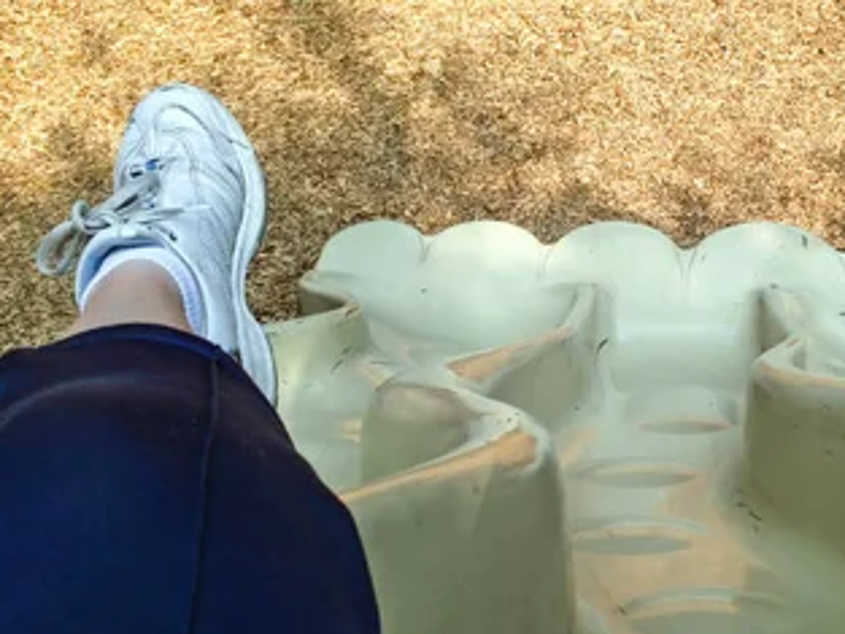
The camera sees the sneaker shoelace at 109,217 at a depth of 1.56 m.
